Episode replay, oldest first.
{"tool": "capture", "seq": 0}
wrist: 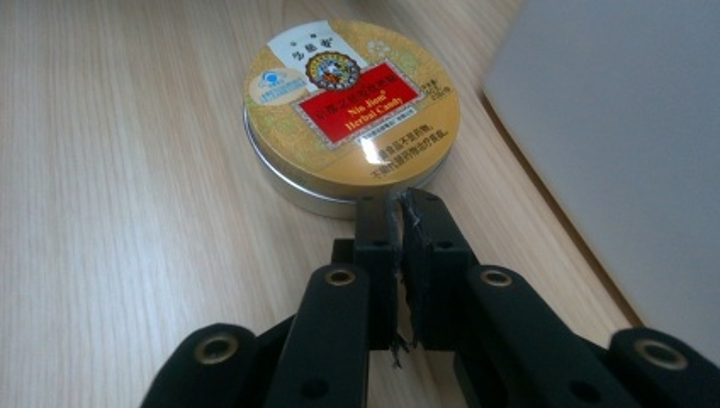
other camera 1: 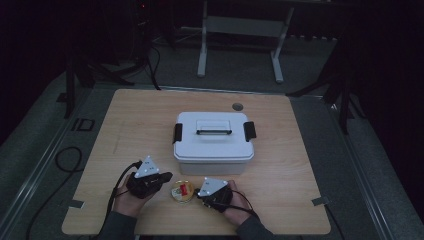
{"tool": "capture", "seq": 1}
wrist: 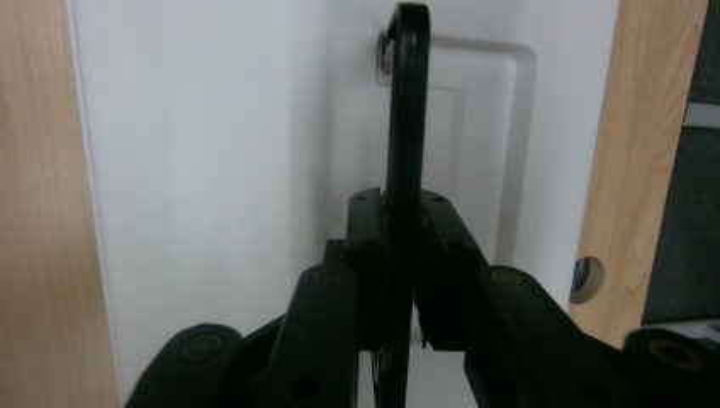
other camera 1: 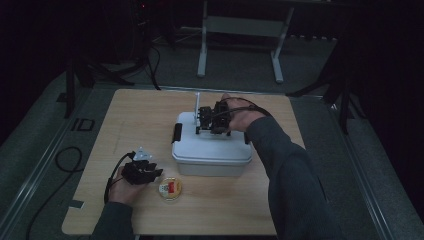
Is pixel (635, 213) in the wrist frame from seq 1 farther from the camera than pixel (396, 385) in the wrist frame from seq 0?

yes

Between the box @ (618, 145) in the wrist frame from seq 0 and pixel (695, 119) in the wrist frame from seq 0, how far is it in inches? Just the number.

0.8

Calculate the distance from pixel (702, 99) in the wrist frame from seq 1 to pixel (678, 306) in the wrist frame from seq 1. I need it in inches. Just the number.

27.5

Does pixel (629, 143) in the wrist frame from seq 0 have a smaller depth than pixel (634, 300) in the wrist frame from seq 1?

yes

